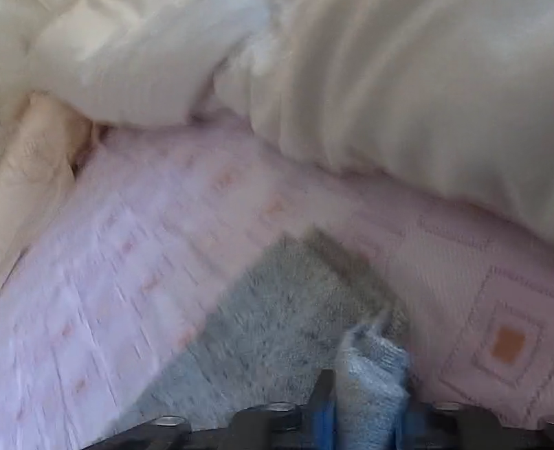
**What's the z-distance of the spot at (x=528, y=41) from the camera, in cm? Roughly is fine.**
10 centimeters

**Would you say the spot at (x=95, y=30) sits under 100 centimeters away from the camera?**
Yes

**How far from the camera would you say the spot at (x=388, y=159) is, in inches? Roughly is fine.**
7 inches

